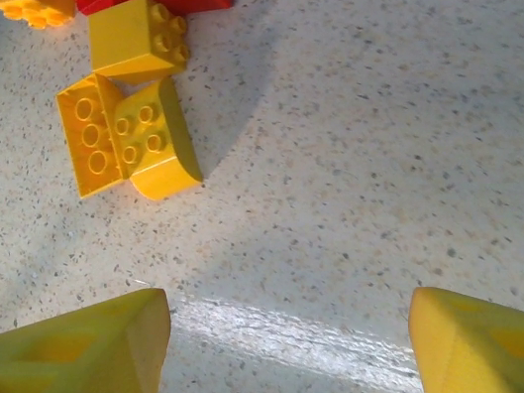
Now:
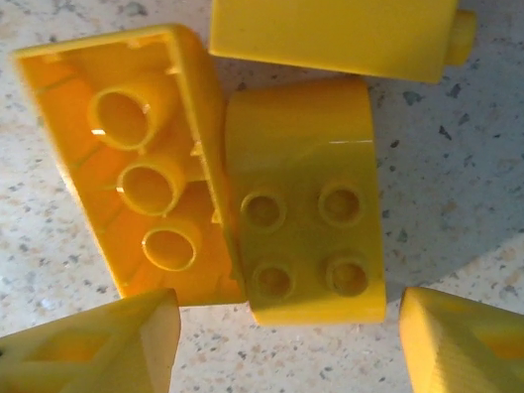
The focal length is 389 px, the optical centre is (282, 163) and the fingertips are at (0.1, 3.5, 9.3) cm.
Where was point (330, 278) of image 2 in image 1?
[145, 143]
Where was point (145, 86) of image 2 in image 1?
[90, 95]
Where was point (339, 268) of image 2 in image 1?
[149, 139]
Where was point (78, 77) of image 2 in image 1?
[72, 98]
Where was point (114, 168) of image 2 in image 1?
[81, 132]
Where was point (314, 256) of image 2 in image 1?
[141, 139]
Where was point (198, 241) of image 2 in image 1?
[107, 156]
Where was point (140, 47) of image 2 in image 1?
[88, 81]
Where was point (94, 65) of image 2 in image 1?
[76, 92]
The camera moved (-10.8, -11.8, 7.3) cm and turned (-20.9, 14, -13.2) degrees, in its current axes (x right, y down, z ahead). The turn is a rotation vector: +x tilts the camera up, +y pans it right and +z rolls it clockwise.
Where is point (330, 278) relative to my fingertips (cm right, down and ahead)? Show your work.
Match in image 1: (145, 143)
Lens distortion: small
With the camera's turn undone = (145, 143) rotated by (20.9, -14, 13.2) degrees = (30, -76)
Parallax in y = -76 − 278 = -354 px
Pixels from centre = -76 − 163 = -239 px
Depth = (focal length × move down − pixels from centre × move ahead) ÷ parallax = (389 × (-11.8) − (-239) × 7.3) ÷ (-354) = (-4590.2 − (-1744.7)) ÷ (-354) = -2845.5 ÷ (-354) = 8.0 cm
Right of the camera = (x − centre x) × depth ÷ focal length = (330 − 282) × 8.0 ÷ 389 = 1.0 cm
Down from the camera = (y − centre y) × depth ÷ focal length = (278 − 163) × 8.0 ÷ 389 = 2.4 cm
From the fingertips = (right, down, depth) − fingertips = (1.0, 2.4, 8.0) − (0.1, 3.5, 9.3) = (0.9, -1.1, -1.3) cm
Would closing now pinch that exact spot? maybe
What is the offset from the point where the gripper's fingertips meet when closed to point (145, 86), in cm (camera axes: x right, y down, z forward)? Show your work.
Match in image 1: (90, 95)
Lens distortion: small
With the camera's turn undone = (90, 95) rotated by (20.9, -14, 13.2) degrees = (-53, -177)
Parallax in y = -177 − 86 = -263 px
Pixels from centre = -177 − 163 = -340 px
Depth = (focal length × move down − pixels from centre × move ahead) ÷ parallax = (389 × (-11.8) − (-340) × 7.3) ÷ (-263) = (-4590.2 − (-2482)) ÷ (-263) = -2108.2 ÷ (-263) = 8.0 cm
Right of the camera = (x − centre x) × depth ÷ focal length = (145 − 282) × 8.0 ÷ 389 = -2.8 cm
Down from the camera = (y − centre y) × depth ÷ focal length = (86 − 163) × 8.0 ÷ 389 = -1.6 cm
From the fingertips = (right, down, depth) − fingertips = (-2.8, -1.6, 8.0) − (0.1, 3.5, 9.3) = (-2.9, -5.1, -1.3) cm
Would closing now pinch that exact spot? no
